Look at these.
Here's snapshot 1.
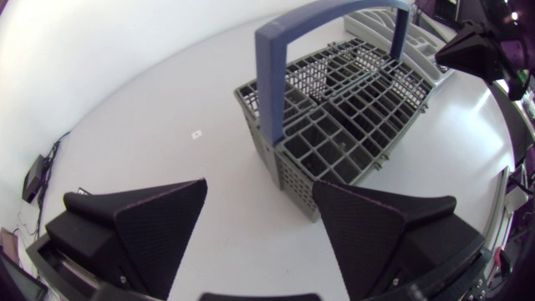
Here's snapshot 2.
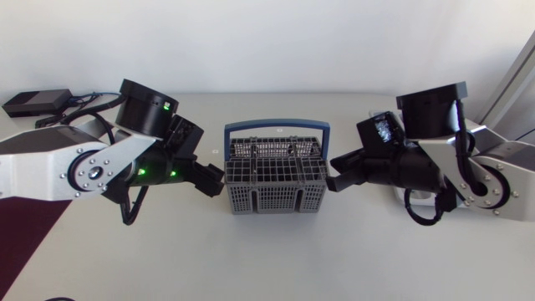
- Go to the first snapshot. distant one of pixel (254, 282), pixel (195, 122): Pixel (195, 122)
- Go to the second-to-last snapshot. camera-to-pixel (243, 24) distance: 59 centimeters
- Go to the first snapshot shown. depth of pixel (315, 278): 17 centimeters
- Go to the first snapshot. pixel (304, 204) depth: 19 centimeters
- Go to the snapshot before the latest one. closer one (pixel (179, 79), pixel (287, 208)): Pixel (287, 208)
